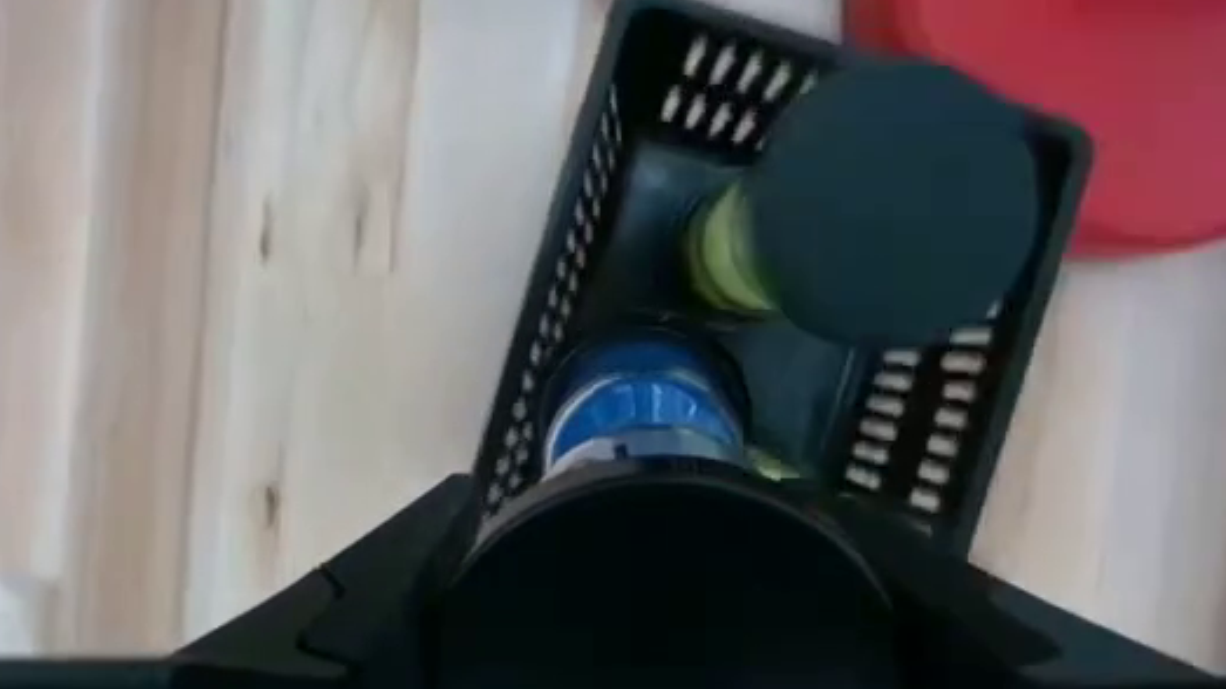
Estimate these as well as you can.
The black round lid at (891, 186) is roughly 5 cm across.
The z-distance from the camera to the black round lid at (891, 186) is 11 cm.
